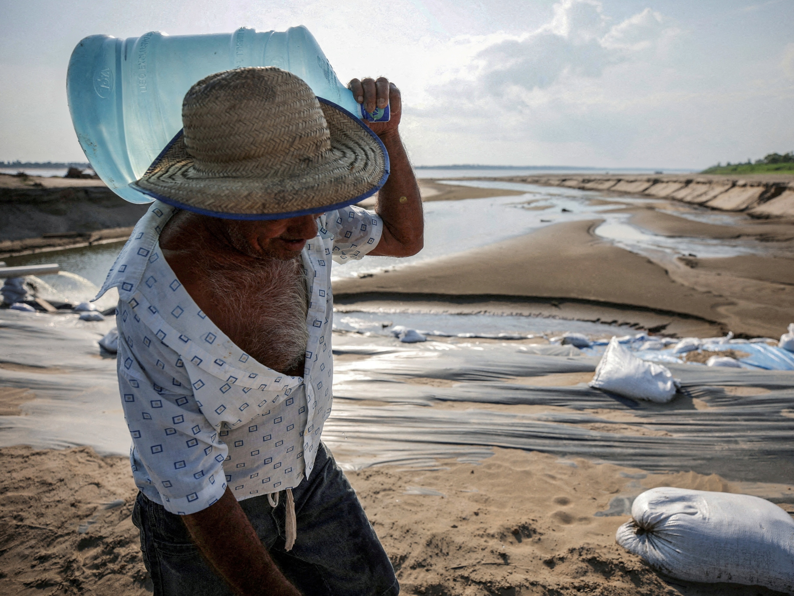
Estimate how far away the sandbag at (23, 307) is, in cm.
567.2
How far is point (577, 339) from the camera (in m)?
4.914
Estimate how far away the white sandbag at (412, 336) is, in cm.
500.8
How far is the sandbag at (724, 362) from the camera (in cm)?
389.8
